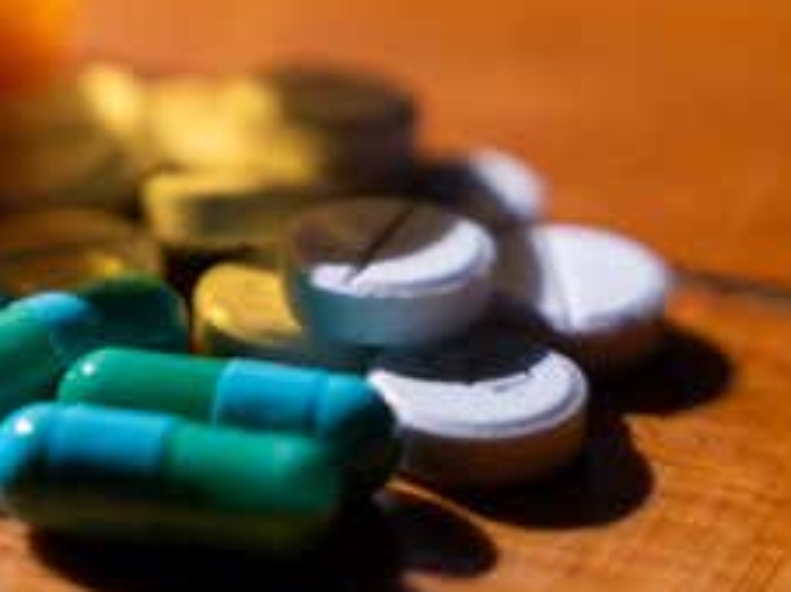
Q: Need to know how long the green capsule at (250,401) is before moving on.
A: about 15 mm
